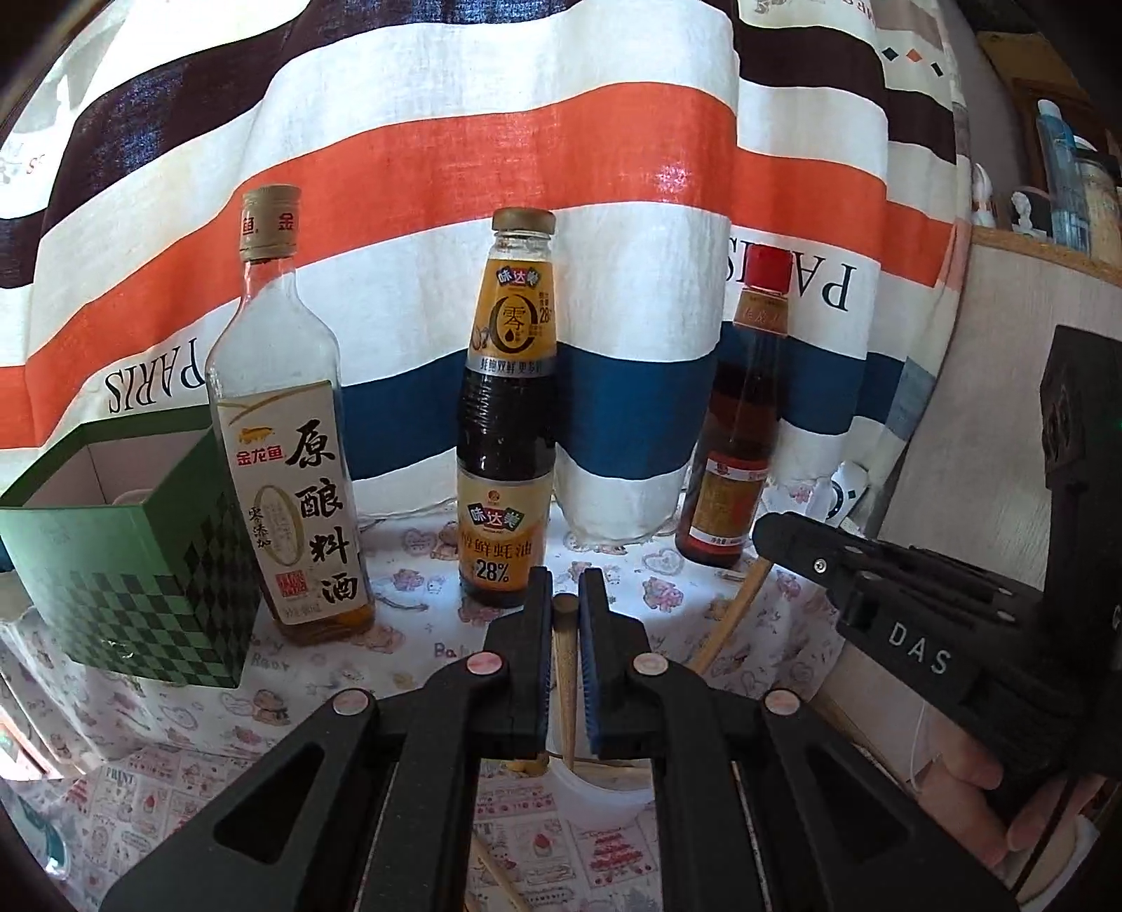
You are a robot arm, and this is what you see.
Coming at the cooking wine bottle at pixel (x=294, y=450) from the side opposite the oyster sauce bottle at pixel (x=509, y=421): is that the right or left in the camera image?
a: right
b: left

b

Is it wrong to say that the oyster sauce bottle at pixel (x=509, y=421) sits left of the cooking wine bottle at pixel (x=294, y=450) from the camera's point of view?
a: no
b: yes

b

